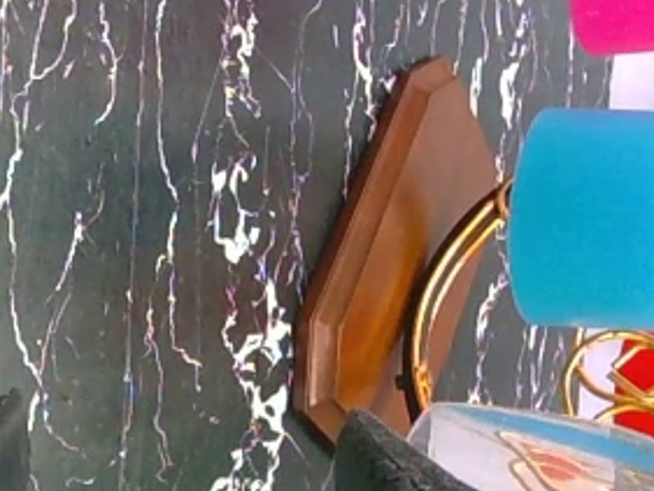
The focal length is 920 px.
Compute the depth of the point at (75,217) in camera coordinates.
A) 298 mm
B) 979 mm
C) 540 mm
A)
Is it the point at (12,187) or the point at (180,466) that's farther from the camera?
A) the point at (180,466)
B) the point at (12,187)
A)
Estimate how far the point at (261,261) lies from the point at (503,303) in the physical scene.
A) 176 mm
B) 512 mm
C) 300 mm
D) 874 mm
C)
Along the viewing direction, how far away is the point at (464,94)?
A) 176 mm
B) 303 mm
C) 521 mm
C)
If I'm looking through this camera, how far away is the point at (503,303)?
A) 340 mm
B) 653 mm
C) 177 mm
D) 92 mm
B)
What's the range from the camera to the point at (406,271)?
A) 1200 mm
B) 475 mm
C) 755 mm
B)
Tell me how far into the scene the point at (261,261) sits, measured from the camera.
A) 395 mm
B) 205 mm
A)
